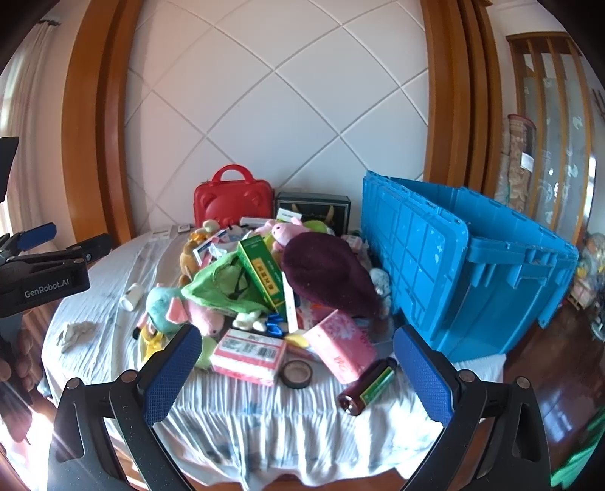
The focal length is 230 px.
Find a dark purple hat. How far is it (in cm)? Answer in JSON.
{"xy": [325, 274], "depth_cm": 44.2}
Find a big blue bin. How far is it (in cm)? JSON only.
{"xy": [465, 272], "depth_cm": 24.7}
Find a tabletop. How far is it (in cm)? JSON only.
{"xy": [265, 434], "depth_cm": 31.6}
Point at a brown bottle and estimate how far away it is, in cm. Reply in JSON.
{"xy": [369, 385], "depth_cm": 31.4}
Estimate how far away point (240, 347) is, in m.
0.379
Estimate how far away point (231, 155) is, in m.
0.934
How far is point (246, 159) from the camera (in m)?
0.950
